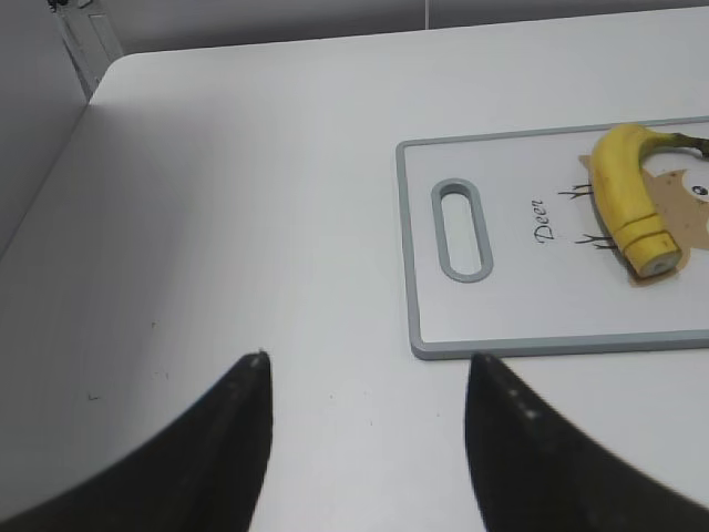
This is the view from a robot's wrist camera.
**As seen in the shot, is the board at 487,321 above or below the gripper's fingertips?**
The board at 487,321 appears above the gripper's fingertips in the shot.

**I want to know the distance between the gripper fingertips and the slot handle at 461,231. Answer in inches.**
I'd put it at 13.3 in.

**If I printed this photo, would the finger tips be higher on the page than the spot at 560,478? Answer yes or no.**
Yes.

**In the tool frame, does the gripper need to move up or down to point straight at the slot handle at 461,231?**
You'd move down.

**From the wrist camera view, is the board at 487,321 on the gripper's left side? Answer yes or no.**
no

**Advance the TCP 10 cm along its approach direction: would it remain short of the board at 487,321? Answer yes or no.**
yes

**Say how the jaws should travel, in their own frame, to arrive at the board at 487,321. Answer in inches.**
The gripper should go 3.5 in to the right, 4.4 in down and 9.6 in forward.

